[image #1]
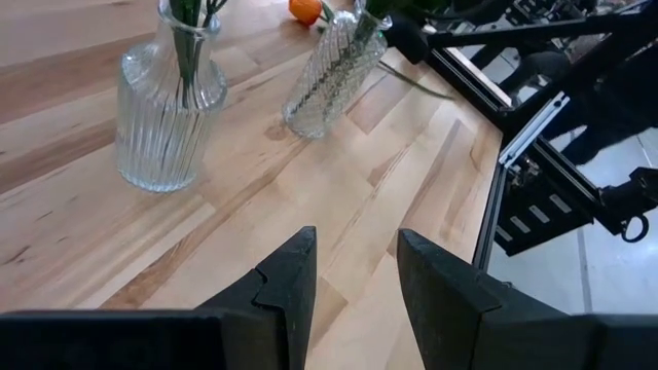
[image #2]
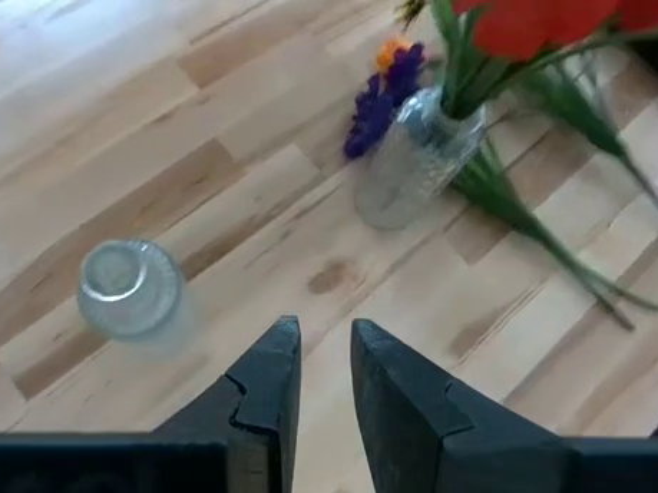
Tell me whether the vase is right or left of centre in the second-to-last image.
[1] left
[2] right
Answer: 1
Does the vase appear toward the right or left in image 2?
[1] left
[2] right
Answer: 2
